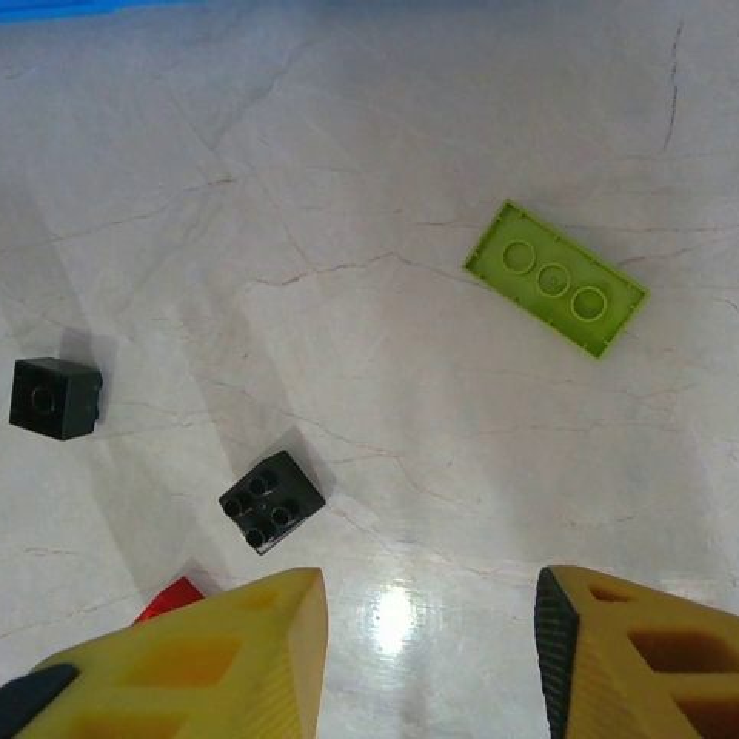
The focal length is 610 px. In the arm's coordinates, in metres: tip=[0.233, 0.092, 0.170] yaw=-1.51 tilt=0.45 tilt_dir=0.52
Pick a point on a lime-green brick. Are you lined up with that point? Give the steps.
Lime-green brick: at (556, 299)
Going straight down, the gripper lands at: (512, 432)
Error right in the image ≈ 0.017 m
Error up in the image ≈ 0.054 m
Image right, in the arm's axes = (cos(yaw), sin(yaw)) = (cos(-1.51), sin(-1.51)) = (0.061, -0.998)
Image up, in the arm's axes = (-sin(yaw), cos(yaw)) = (0.998, 0.061)
Move = error right * image right + error up * image up = 0.017 * (0.061, -0.998) + 0.054 * (0.998, 0.061) = (0.055, -0.014) m
Goal = tip + move = (0.233, 0.092) + (0.055, -0.014) = (0.288, 0.078) m
Length of the move = sqrt(0.055^2 + (-0.014)^2) = 0.057 m
Lined up (within 0.02 m)? 0.057 >= 0.02, so no
